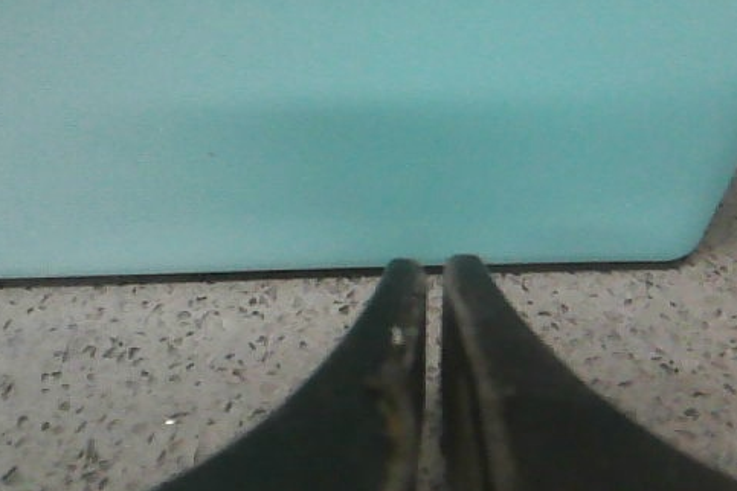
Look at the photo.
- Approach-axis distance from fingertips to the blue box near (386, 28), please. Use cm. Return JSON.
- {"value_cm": 3.5}
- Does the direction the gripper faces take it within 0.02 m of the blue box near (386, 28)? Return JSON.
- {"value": false}
